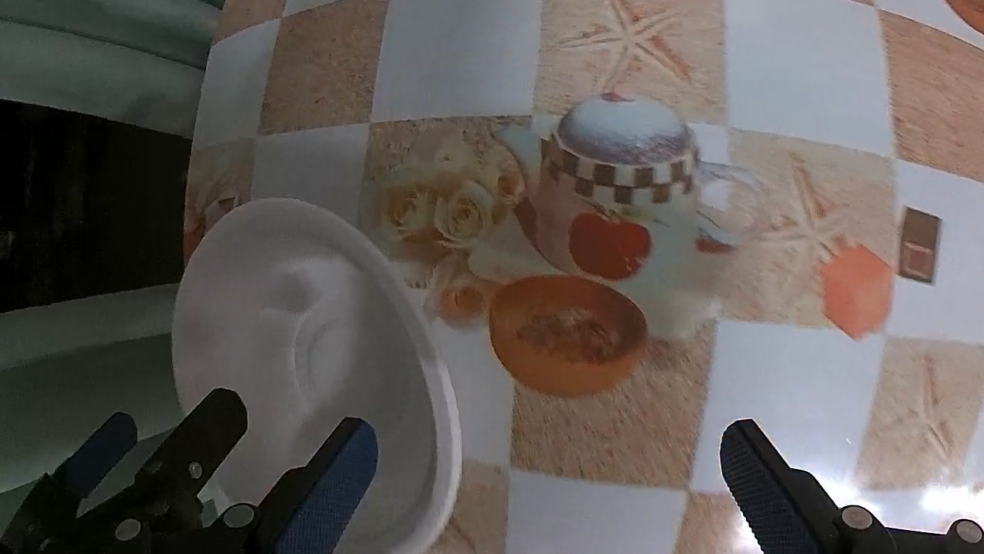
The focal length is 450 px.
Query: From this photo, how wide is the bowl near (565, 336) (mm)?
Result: ~52 mm
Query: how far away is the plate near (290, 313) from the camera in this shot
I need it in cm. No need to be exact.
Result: ~17 cm
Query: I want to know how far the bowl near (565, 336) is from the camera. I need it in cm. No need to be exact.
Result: ~15 cm
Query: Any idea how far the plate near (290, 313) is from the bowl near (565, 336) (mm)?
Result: ~115 mm
